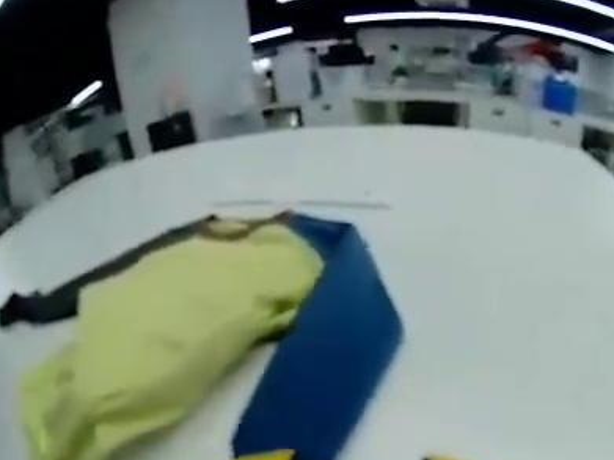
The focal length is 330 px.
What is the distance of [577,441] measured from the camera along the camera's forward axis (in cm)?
10.7

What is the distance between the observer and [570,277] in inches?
9.18

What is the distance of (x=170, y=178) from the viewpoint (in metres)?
0.814

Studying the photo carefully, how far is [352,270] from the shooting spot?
252 millimetres

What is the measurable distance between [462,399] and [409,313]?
0.083 m

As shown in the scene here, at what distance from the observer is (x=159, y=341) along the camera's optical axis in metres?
0.225

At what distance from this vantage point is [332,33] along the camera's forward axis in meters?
5.312

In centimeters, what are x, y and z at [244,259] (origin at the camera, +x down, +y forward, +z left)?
(2.9, 33.0, 6.4)

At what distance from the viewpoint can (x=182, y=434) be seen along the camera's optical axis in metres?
0.165

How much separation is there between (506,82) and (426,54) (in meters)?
1.562

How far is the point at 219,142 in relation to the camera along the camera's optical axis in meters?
1.194

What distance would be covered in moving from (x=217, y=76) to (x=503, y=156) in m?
2.833

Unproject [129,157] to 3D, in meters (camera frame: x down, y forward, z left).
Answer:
(-0.890, 3.240, 1.960)

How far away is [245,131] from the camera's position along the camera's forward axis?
3.133m

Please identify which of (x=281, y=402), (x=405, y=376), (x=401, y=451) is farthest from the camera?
(x=405, y=376)

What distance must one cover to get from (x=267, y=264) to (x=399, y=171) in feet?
1.060

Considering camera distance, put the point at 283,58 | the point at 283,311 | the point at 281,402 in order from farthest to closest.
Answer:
the point at 283,58, the point at 283,311, the point at 281,402

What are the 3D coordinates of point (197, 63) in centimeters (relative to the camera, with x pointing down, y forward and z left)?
(-151.0, 255.0, 99.0)

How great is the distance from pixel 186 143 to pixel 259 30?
3816mm

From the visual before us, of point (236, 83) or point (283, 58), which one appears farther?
point (236, 83)

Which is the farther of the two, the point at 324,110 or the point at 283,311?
the point at 324,110

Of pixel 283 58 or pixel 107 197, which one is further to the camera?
pixel 283 58

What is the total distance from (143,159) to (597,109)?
434.6 centimetres
